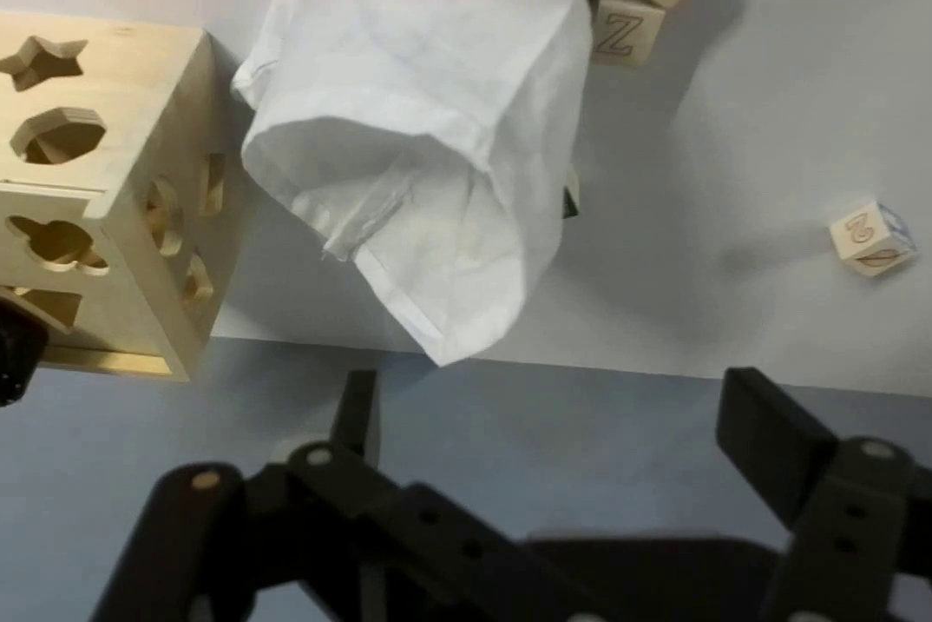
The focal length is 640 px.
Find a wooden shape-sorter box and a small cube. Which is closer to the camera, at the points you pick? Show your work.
Wooden shape-sorter box: at (52, 206), depth ≈ 27.4 cm
Small cube: at (874, 242), depth ≈ 37.8 cm
Compare the depths: 27.4 < 37.8
Closer to the camera: wooden shape-sorter box
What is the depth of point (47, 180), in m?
0.272
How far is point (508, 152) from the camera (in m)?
0.196
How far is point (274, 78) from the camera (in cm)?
23.2
